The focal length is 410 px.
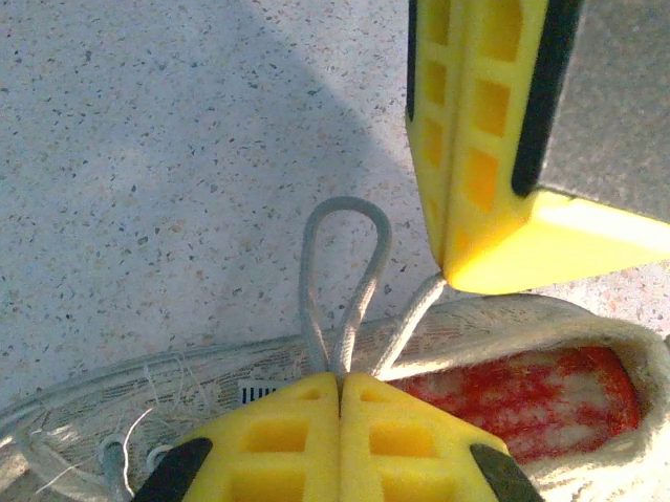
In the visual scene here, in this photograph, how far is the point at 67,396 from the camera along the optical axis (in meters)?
0.125

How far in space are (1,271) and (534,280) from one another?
21.8 cm

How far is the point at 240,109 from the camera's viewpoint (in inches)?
8.30

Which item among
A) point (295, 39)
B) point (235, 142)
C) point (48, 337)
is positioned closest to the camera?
point (48, 337)

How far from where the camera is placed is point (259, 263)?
0.600 ft

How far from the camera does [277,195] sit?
0.194 metres

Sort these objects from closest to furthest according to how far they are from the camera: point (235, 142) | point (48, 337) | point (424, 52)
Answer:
point (424, 52) → point (48, 337) → point (235, 142)

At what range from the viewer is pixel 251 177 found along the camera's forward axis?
19.7cm

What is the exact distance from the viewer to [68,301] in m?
0.179

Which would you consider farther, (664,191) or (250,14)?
(250,14)

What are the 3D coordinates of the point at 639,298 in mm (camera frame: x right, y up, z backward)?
(131, -20, -174)

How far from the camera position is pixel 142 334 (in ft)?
0.569

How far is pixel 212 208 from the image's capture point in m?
0.192

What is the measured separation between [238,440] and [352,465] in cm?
1.9

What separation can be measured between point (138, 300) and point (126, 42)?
5.96 inches

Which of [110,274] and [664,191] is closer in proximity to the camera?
[664,191]

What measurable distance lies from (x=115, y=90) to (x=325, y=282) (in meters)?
0.156

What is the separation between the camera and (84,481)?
0.366 feet

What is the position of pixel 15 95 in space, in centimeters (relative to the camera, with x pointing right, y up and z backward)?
(-17.2, 8.3, -21.7)

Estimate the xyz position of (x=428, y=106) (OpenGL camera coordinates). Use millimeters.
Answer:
(19, 30, -85)

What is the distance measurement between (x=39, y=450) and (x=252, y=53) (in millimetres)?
201

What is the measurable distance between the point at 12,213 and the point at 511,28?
0.226 meters

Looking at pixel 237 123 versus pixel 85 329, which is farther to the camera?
pixel 237 123
